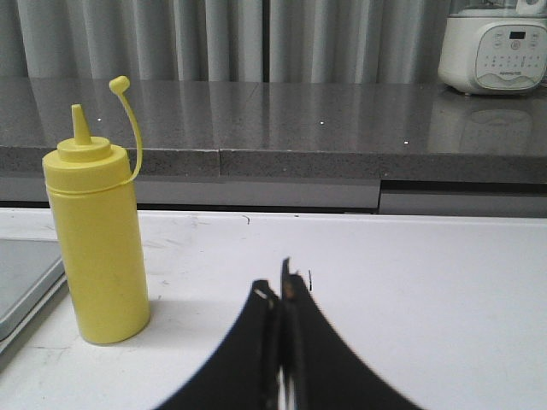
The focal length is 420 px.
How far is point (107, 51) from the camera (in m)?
1.134
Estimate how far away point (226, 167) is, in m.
0.576
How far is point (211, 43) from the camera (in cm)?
110.5
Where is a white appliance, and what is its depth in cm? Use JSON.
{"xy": [496, 47], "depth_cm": 82.6}
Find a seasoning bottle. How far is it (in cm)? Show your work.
Position in the image: (98, 240)
Edges: (88, 127), (120, 342)
Size in the image = sqrt((120 - 88)^2 + (342 - 127)^2) = 217 px
Physical size ≈ 18.3 cm
Distance = focal length * physical size / size in the image = 420 * 18.3 / 217 = 35.4 cm
